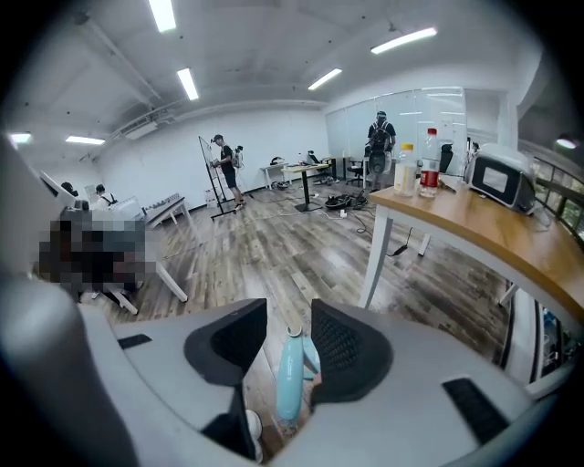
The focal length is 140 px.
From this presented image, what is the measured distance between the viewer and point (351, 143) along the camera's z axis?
376.6cm

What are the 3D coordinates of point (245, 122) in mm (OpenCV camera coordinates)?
(-1418, -3481, 3613)

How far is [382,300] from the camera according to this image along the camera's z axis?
79.9 centimetres

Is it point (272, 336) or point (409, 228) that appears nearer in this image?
point (272, 336)

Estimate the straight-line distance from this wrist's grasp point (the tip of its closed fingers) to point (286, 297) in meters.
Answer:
0.99

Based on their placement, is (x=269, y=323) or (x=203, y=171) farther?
(x=203, y=171)

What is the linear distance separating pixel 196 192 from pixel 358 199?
4.55 m

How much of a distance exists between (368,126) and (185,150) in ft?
17.83

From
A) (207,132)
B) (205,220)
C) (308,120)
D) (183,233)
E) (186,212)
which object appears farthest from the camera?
(308,120)

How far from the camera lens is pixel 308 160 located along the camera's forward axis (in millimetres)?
4843

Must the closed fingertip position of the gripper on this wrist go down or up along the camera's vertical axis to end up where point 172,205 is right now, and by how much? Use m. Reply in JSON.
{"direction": "up", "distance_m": 0.351}

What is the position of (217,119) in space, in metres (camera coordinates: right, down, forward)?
(-2.225, -3.469, 3.291)

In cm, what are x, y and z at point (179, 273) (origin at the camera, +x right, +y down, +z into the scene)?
(-137.4, 51.5, 141.7)

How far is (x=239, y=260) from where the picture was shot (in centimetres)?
149.1

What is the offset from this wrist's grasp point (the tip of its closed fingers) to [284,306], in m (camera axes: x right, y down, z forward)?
(-0.032, 0.491, 0.820)

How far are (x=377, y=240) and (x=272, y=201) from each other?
296.1cm

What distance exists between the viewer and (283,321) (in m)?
0.83

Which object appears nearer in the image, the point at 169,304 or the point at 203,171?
the point at 169,304

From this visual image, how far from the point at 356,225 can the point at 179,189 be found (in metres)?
4.96

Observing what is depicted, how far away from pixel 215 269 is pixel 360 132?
487.3 centimetres

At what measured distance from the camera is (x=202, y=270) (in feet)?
4.65

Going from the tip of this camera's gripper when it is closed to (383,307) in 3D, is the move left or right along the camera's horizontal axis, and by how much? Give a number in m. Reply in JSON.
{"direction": "right", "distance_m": 0.638}

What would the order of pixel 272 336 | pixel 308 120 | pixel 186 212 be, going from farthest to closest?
pixel 308 120
pixel 186 212
pixel 272 336

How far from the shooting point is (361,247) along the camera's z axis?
1.32 metres

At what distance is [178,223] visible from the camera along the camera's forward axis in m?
3.26

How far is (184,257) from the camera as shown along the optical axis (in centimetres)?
171.0

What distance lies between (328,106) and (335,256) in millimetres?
5622
